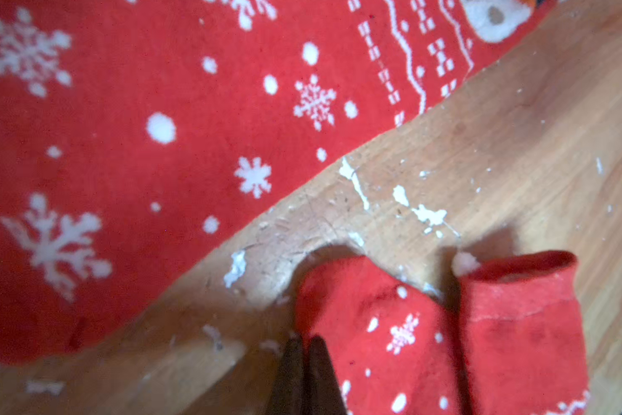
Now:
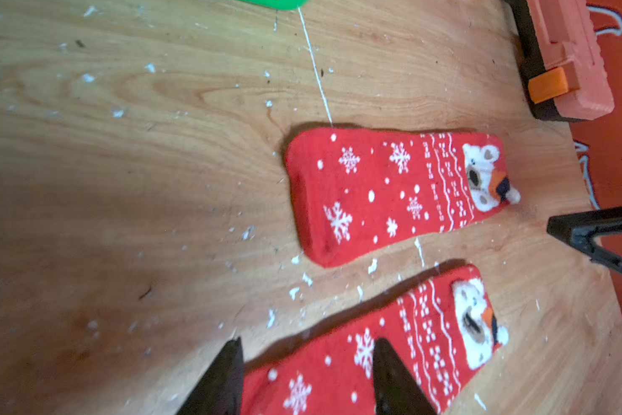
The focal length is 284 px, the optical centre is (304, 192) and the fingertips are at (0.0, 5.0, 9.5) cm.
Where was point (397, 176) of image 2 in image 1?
[239, 39]
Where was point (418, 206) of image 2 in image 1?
[324, 95]
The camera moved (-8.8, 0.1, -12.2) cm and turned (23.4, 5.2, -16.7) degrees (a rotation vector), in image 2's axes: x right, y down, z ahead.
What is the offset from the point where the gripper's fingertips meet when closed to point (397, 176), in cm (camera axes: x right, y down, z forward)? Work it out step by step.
Match in image 1: (239, 39)
Lens distortion: small
Without the rotation = (239, 39) rotated by (-23.4, -5.2, 16.7) degrees = (248, 151)
Parallax in x = 248 - 397 = -149 px
Pixels from centre = 248 - 304 = -56 px
Depth = (focal length * move right - pixels from centre * move ahead) / parallax = (284 * (-8.8) - (-56) * (-12.2)) / (-149) = (-2499.2 - 683.2) / (-149) = -3182.4 / (-149) = 21.4 cm
Right of the camera = (x - centre x) * depth / focal length = (397 - 304) * 21.4 / 284 = 7.0 cm
Down from the camera = (y - centre y) * depth / focal length = (176 - 192) * 21.4 / 284 = -1.2 cm
Offset = (right, down, depth) - fingertips = (7.0, -1.2, 21.4) - (0.0, 5.0, 9.5) = (7.0, -6.2, 11.9) cm
Is that point where the fingertips would close? no
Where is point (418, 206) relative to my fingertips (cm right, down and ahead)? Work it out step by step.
Match in image 1: (324, 95)
Lens distortion: small
Without the rotation = (324, 95) rotated by (-23.4, -5.2, 16.7) degrees = (307, 219)
Parallax in x = 307 - 418 = -111 px
Pixels from centre = 307 - 304 = 3 px
Depth = (focal length * move right - pixels from centre * move ahead) / parallax = (284 * (-8.8) - 3 * (-12.2)) / (-111) = (-2499.2 - (-36.6)) / (-111) = -2462.6 / (-111) = 22.2 cm
Right of the camera = (x - centre x) * depth / focal length = (418 - 304) * 22.2 / 284 = 8.9 cm
Down from the camera = (y - centre y) * depth / focal length = (206 - 192) * 22.2 / 284 = 1.1 cm
Offset = (right, down, depth) - fingertips = (8.9, 1.1, 22.2) - (0.0, 5.0, 9.5) = (8.9, -3.9, 12.7) cm
Is that point where the fingertips would close? no
